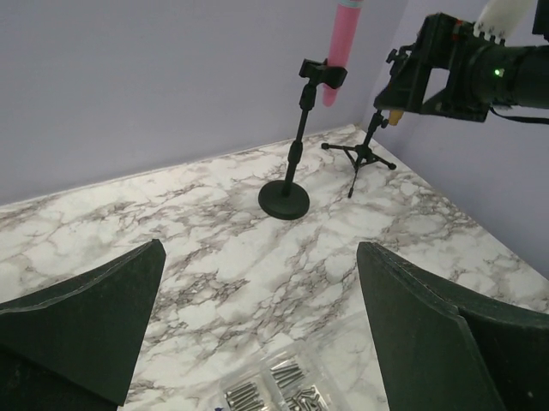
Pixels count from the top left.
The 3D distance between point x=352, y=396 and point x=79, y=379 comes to 465 mm.
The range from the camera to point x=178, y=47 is 590 mm.
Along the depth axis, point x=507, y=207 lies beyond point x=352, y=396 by 283 mm.
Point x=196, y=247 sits 600 mm from the camera.
